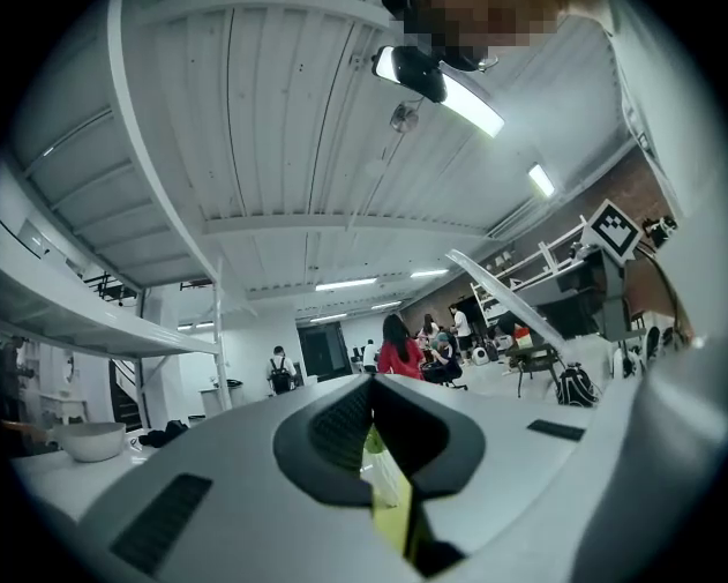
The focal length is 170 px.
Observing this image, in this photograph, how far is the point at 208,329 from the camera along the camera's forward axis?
132.56 inches

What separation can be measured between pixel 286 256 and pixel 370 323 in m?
3.270

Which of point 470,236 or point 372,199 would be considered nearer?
point 372,199

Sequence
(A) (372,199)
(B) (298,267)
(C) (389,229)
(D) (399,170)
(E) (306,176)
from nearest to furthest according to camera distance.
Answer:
(E) (306,176) → (D) (399,170) → (A) (372,199) → (C) (389,229) → (B) (298,267)

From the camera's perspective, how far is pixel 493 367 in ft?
9.875

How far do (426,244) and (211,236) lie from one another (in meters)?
3.530

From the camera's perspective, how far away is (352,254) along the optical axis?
3.111 m

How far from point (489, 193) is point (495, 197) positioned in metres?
0.266

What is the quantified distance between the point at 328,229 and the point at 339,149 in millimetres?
911

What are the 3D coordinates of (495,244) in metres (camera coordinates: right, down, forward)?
(3.490, -1.263, 3.887)

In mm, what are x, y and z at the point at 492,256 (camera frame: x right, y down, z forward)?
(3428, -931, 3995)

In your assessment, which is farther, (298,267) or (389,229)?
(298,267)

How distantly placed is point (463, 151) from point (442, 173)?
366 millimetres

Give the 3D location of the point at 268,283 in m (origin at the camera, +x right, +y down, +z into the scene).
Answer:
(-1.906, -0.160, 3.224)

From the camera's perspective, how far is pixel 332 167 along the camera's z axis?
1487 millimetres

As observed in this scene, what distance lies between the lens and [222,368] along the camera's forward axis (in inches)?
28.68

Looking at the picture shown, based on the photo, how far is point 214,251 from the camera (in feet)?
5.852

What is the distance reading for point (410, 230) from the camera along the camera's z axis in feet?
8.164

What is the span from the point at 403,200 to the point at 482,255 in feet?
11.326

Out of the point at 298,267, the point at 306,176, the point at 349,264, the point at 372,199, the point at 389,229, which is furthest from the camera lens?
the point at 349,264

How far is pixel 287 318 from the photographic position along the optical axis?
441.2 centimetres

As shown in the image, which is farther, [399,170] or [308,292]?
[308,292]

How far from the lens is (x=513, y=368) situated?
2443mm
